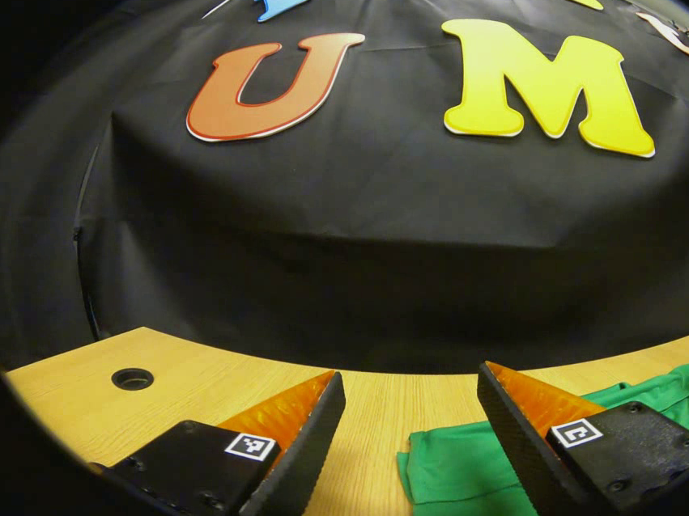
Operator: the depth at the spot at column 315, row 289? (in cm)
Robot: 31 cm
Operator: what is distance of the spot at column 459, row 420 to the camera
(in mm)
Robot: 176 mm
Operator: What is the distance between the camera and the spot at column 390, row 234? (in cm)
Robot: 28 cm
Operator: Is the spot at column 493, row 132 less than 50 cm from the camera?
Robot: Yes
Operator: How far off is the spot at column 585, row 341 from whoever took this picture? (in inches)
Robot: 9 in
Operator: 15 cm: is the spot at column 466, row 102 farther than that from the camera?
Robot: Yes
